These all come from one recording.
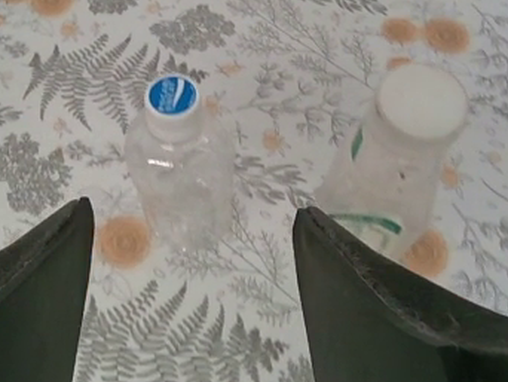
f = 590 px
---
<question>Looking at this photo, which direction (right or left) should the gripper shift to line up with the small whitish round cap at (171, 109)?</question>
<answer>Left.</answer>
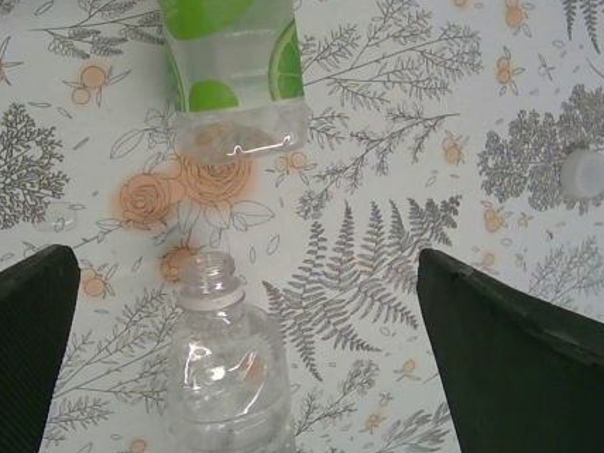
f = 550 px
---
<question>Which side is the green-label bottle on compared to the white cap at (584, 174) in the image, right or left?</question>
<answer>Left.</answer>
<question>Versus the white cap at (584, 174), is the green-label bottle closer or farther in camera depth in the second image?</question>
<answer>Closer.</answer>
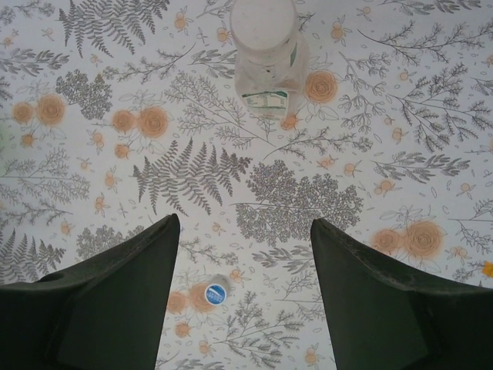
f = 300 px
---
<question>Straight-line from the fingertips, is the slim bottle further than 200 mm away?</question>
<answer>No.</answer>
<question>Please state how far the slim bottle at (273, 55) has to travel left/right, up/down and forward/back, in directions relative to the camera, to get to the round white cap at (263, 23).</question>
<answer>Left 7 mm, up 14 mm, back 10 mm.</answer>
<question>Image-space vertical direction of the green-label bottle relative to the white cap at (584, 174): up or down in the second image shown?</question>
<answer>Up.</answer>
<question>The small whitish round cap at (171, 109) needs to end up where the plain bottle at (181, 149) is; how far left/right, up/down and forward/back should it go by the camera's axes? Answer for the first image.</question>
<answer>Right 5 mm, down 21 mm, forward 21 mm.</answer>
